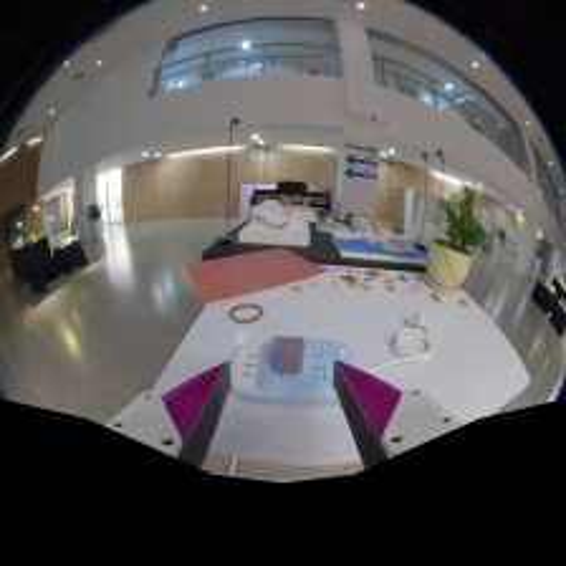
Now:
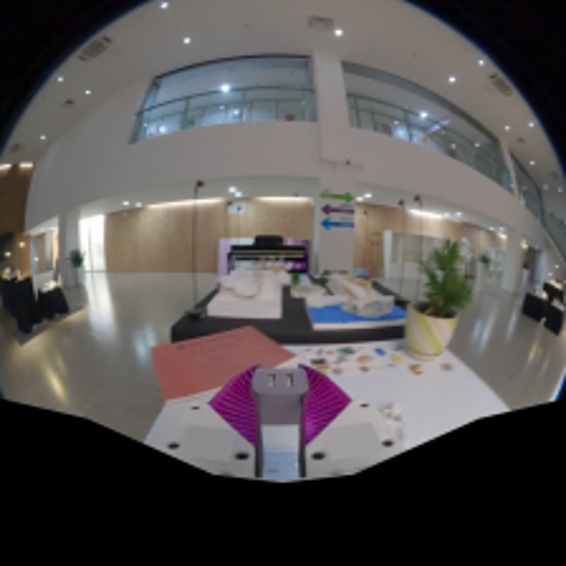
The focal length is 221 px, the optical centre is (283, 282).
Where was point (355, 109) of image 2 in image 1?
[380, 71]
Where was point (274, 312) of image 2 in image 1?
[303, 240]
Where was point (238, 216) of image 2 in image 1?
[261, 163]
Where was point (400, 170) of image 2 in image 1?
[425, 131]
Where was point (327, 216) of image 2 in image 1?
[351, 165]
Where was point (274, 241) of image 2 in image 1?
[297, 186]
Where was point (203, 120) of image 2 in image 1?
[223, 73]
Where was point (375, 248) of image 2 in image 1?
[396, 204]
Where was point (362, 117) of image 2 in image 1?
[388, 78]
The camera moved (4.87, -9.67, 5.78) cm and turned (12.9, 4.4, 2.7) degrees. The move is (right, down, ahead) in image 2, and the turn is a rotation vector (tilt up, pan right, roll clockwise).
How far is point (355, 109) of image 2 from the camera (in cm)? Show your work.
In image 1: (380, 71)
Lens distortion: too large to triangulate
Estimated depth ≈ 366.3 cm
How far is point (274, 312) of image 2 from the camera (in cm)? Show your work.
In image 1: (303, 240)
Lens distortion: small
Corrected for the turn = (303, 240) rotated by (-12.9, -4.4, -2.7) degrees = (285, 290)
Shift in y = 290 - 312 = -22 px
Pixels from centre = 290 - 282 = 8 px
Depth = (focal length · move down - pixels from centre · move ahead) / shift = (221 · (-9.67) - 8 · 5.78) / (-22) = (-2137.07 - 46.24) / (-22) = -2183.31 / (-22) = 99.2 cm
